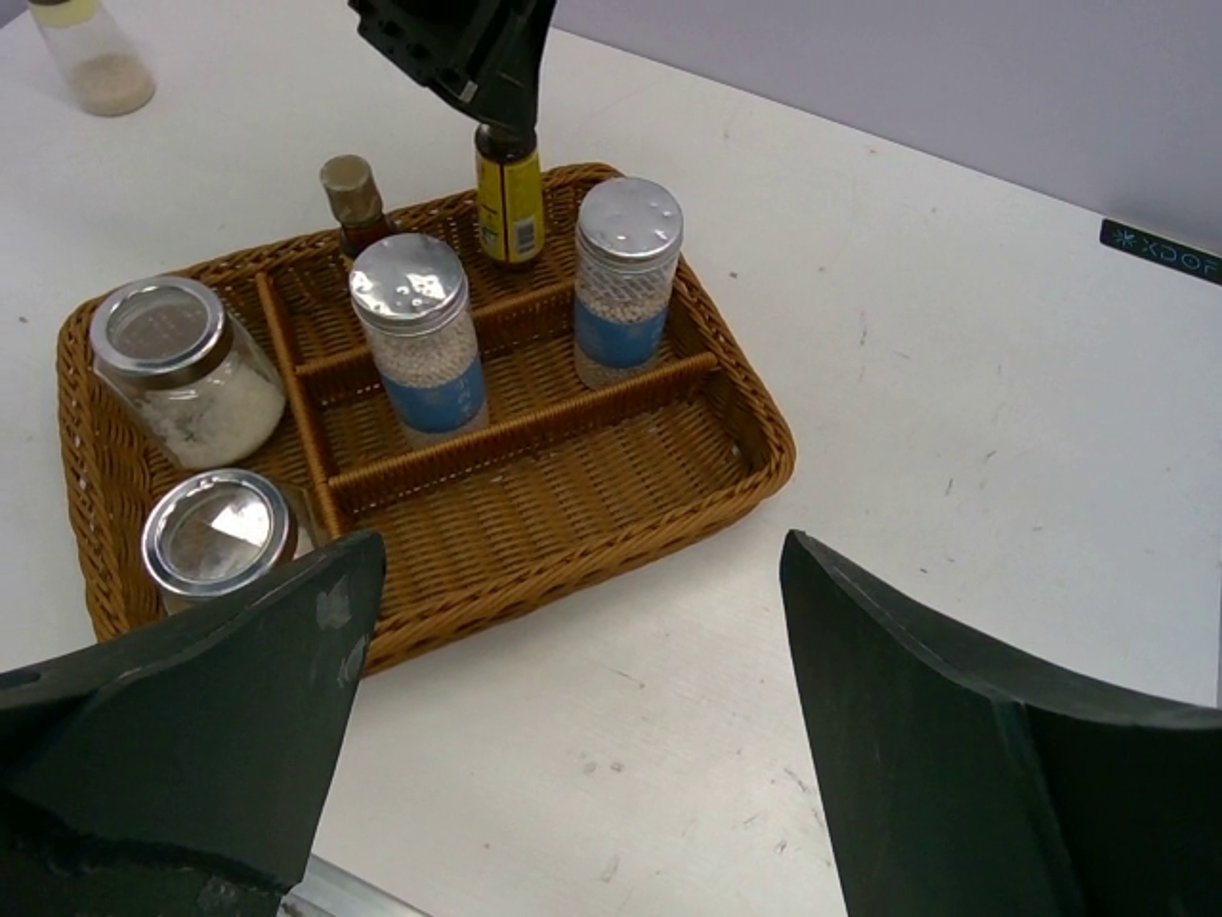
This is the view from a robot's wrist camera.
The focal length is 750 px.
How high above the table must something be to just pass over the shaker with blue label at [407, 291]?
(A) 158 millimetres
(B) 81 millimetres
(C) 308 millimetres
(A) 158 millimetres
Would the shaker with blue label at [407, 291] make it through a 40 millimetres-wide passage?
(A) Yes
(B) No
(B) No
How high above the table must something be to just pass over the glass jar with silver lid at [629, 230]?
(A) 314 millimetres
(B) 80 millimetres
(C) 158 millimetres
(C) 158 millimetres
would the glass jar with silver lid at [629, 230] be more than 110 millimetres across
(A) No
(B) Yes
(A) No
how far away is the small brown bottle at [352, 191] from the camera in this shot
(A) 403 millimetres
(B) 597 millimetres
(A) 403 millimetres
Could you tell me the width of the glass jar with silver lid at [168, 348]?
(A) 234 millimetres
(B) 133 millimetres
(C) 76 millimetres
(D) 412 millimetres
(C) 76 millimetres
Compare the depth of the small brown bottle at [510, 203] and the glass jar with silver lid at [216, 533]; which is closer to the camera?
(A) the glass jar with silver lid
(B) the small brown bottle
(A) the glass jar with silver lid
